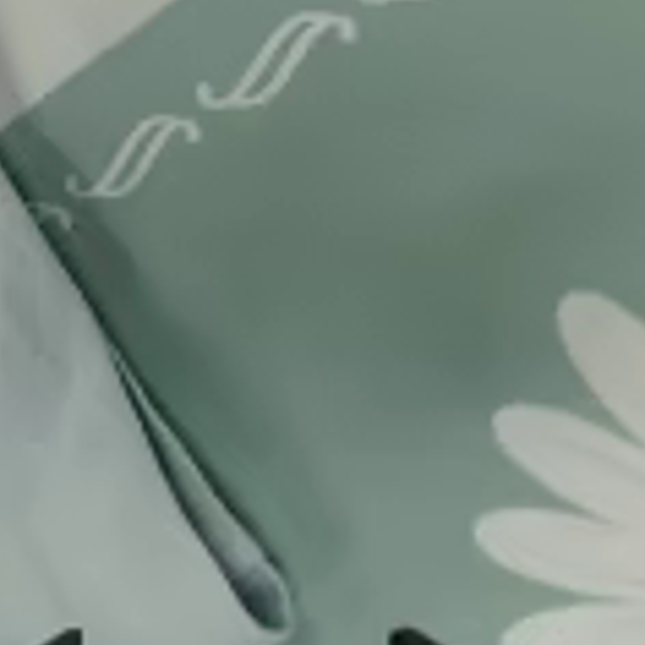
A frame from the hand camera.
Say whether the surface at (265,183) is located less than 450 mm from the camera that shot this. Yes.
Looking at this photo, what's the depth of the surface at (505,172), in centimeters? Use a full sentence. The distance from the camera to the surface at (505,172) is 20.5 cm.
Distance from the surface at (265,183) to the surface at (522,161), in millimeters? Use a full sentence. The vector from the surface at (522,161) to the surface at (265,183) has a length of 47 mm.
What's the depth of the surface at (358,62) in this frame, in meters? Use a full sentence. The surface at (358,62) sits 0.213 m from the camera.
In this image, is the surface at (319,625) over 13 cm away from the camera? Yes.
